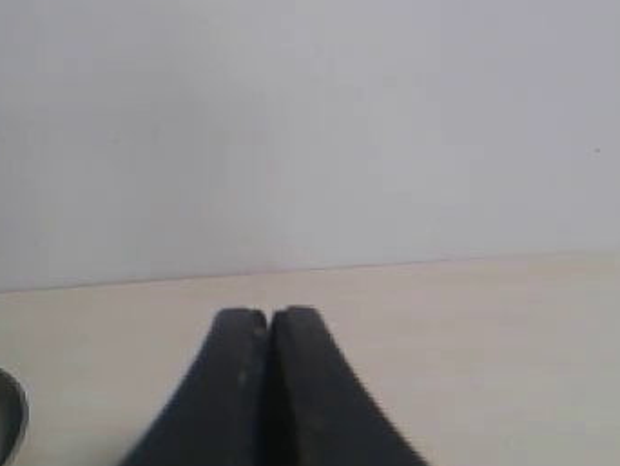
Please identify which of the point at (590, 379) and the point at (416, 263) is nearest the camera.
point at (590, 379)
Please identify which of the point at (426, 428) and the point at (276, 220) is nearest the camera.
point at (426, 428)
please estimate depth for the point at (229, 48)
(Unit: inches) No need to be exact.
25
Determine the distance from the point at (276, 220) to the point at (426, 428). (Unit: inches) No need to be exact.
9
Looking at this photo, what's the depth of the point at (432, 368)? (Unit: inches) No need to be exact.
23
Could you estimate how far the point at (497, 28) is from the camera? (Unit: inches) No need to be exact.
24
